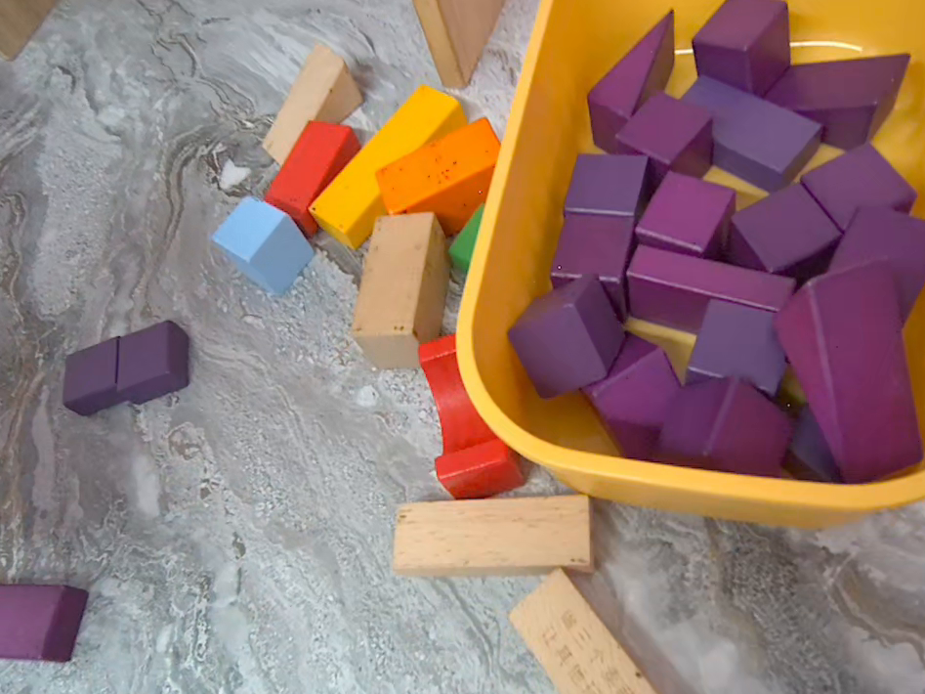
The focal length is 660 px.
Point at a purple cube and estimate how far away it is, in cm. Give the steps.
Pixel: (566, 334)
Edges: (522, 362), (614, 315)
Apparent size = √((614 - 522)² + (362 - 315)²) = 103 px
Physical size ≈ 3.8 cm
Depth = focal length · physical size / apparent size = 660 · 3.8 / 103 = 24.3 cm
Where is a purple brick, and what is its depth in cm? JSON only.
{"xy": [6, 619], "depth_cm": 28.4}
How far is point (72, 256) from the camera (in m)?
0.39
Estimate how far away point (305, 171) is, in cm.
34.9
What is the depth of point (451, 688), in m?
0.24
